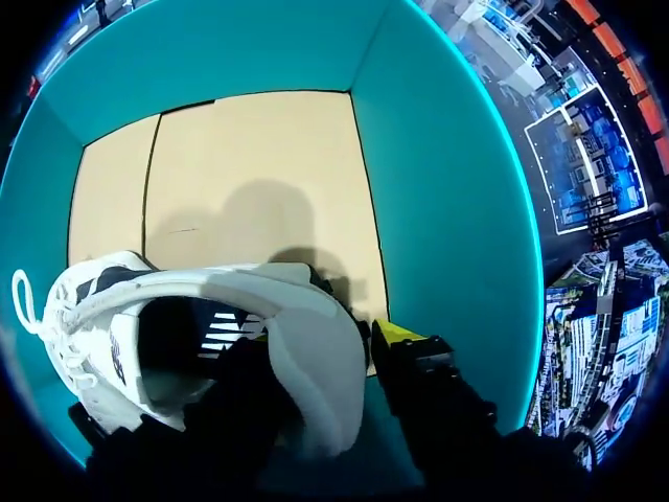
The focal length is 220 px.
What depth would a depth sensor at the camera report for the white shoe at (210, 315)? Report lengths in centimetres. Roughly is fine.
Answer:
10 cm.
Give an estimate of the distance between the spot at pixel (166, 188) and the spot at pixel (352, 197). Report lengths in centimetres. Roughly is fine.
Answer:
17 cm.
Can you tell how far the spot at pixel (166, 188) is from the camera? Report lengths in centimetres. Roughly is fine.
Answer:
15 cm.
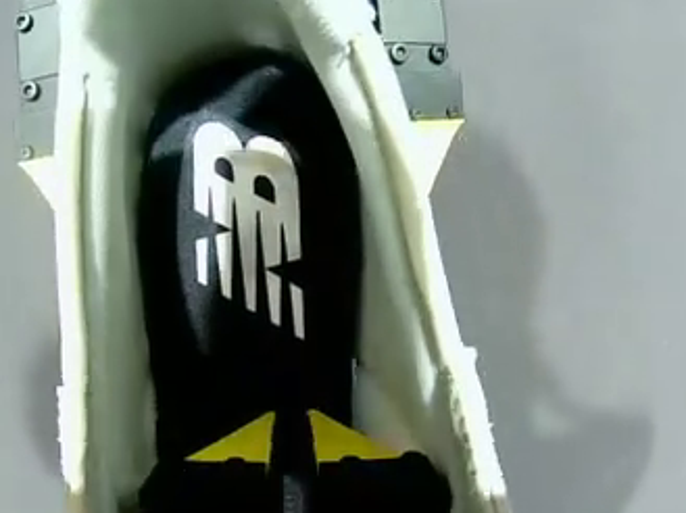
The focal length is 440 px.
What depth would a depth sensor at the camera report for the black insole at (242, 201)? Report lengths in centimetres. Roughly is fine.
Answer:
11 cm.
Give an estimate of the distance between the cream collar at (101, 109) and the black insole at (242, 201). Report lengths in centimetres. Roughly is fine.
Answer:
5 cm.
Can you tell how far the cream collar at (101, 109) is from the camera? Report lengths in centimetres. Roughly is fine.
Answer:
7 cm.
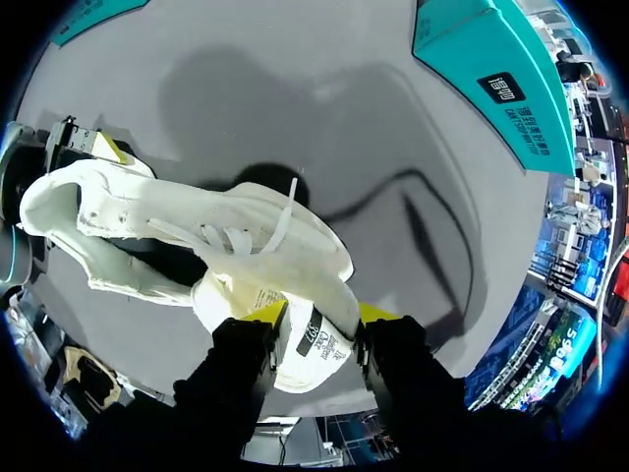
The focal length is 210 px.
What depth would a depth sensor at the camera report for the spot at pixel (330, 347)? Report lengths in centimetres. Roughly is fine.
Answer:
9 cm.
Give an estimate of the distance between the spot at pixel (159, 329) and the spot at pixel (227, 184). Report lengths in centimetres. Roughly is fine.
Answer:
21 cm.
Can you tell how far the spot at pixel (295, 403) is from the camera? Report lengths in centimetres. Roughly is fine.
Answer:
26 cm.
